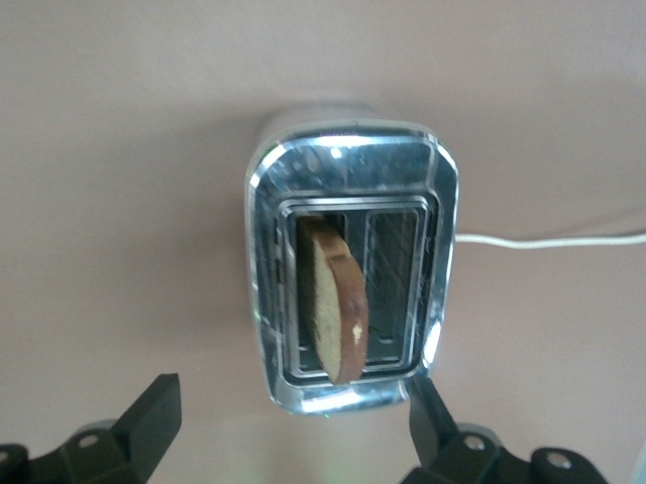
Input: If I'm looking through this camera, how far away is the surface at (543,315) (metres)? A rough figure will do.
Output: 0.56 m.
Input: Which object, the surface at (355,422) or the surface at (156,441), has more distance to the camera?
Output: The surface at (355,422).
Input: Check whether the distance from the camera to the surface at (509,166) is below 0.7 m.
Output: Yes.
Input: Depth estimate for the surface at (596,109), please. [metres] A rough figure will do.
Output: 0.45 m.
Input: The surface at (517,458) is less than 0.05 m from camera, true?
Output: No.
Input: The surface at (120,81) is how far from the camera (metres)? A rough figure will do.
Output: 0.38 m.
